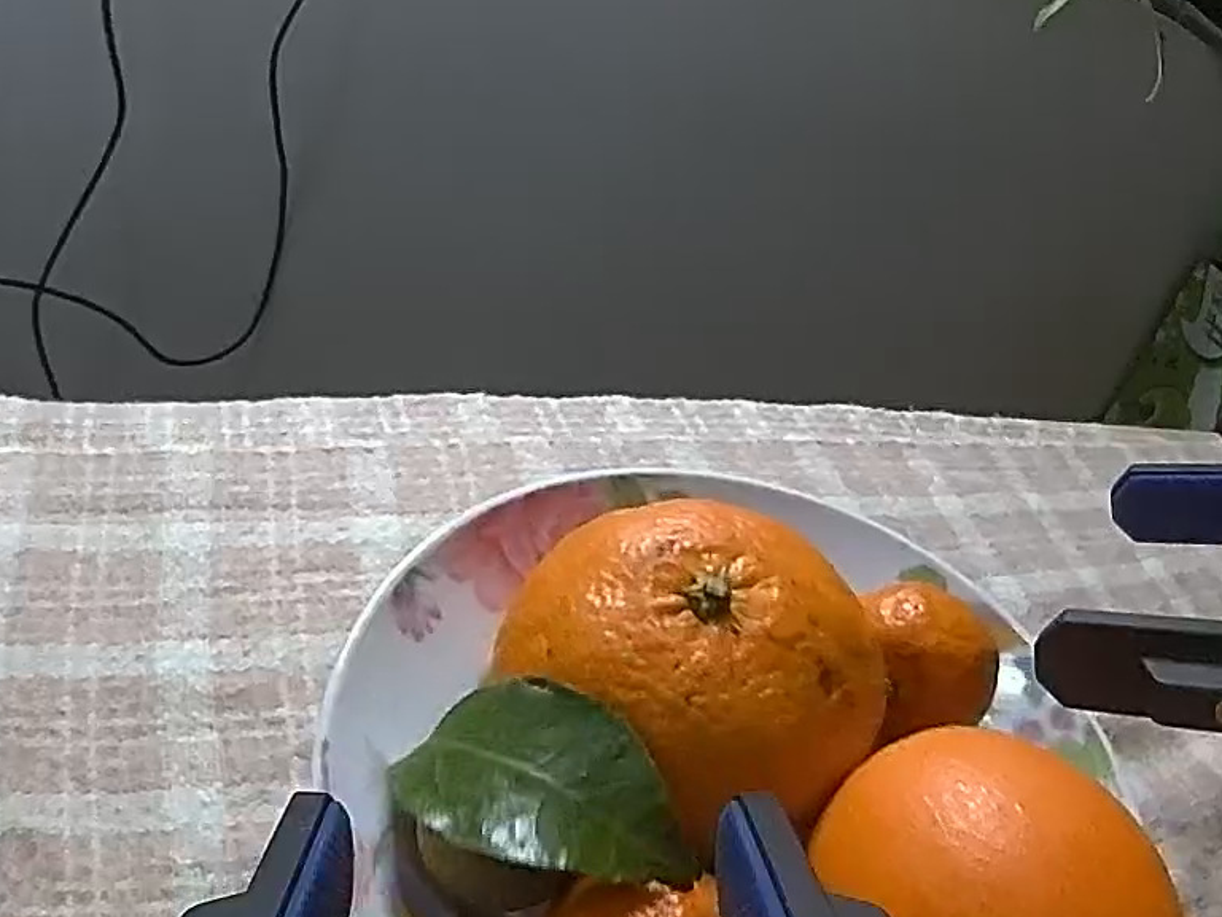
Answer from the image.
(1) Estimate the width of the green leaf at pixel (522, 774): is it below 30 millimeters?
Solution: no
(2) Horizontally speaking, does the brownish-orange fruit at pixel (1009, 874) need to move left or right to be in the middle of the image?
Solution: left
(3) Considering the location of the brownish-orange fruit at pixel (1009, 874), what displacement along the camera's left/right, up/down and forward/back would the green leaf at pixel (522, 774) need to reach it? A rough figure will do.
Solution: 69 millimeters right; 11 millimeters down; 28 millimeters back
